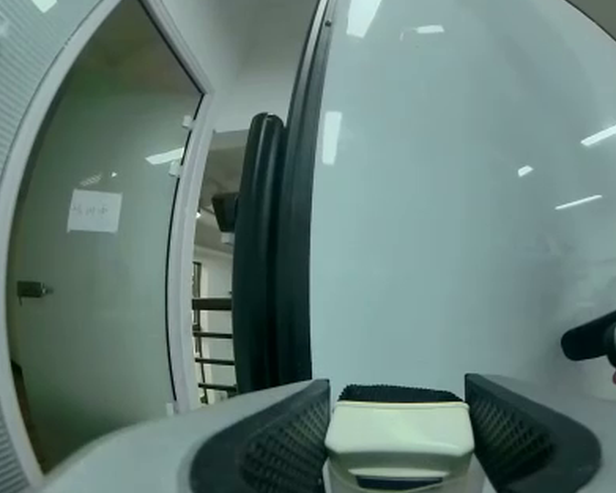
camera-to-pixel [189, 194] minus camera-to-pixel [278, 320], in cm? About 139.9 centimeters
Estimate depth: pixel [593, 166]. Measure in cm. About 12.3 centimeters
I'd like to know which is nearer the camera: pixel [468, 397] or pixel [482, 100]. Pixel [468, 397]
what depth is pixel [394, 133] at
Measure in cm. About 14.5 centimeters
